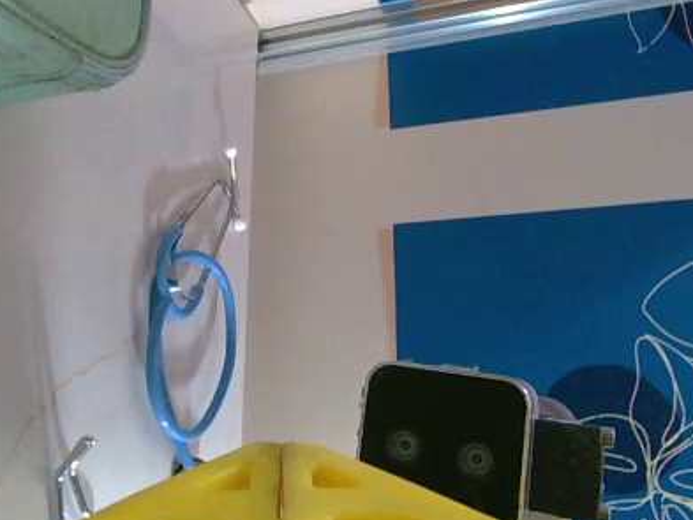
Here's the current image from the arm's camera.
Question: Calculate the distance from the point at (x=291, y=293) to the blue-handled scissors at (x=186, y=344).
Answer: Best guess: 0.222m.

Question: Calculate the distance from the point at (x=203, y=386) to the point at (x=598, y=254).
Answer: Best guess: 0.392m.

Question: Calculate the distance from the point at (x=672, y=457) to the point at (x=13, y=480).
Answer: Best guess: 0.531m.

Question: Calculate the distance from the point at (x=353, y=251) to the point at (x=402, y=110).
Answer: Best guess: 0.171m.

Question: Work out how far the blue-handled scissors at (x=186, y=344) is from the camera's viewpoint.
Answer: I'd estimate 0.533m.

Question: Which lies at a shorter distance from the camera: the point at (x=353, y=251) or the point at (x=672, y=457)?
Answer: I'd say the point at (x=672, y=457).

